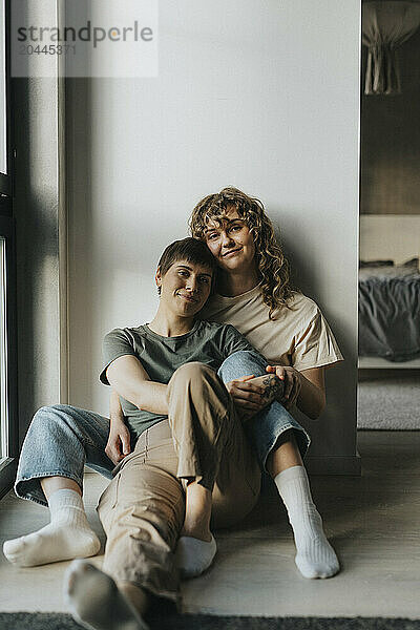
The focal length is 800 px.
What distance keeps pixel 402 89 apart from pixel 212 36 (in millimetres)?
3836

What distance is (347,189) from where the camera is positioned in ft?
8.36

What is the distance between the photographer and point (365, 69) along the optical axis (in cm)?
588

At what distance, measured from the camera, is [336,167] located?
2.54 meters

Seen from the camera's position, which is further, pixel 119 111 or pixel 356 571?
pixel 119 111

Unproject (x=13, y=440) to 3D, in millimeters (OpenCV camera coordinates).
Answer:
(-621, 396, 2531)

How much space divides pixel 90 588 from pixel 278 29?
6.04ft

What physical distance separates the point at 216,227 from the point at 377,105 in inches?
158

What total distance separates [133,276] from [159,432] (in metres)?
0.68

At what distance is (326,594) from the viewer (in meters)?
1.63

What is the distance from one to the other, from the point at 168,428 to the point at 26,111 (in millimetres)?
1120

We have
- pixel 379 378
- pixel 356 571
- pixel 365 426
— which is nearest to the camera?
pixel 356 571

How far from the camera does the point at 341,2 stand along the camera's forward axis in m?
2.51

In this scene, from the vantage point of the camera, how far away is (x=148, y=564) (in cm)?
150

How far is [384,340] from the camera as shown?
4715 millimetres

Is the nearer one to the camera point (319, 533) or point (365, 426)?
point (319, 533)

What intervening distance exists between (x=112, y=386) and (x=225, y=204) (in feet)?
2.15

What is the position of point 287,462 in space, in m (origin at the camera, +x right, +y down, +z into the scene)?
(0.19, 0.35, 1.92)

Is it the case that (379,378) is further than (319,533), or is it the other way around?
(379,378)

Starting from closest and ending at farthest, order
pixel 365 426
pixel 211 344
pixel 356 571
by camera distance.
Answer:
pixel 356 571 < pixel 211 344 < pixel 365 426

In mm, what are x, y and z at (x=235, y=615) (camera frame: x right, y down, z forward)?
(49, 575, 1534)

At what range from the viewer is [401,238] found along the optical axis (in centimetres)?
588

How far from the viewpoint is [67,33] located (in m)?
2.53
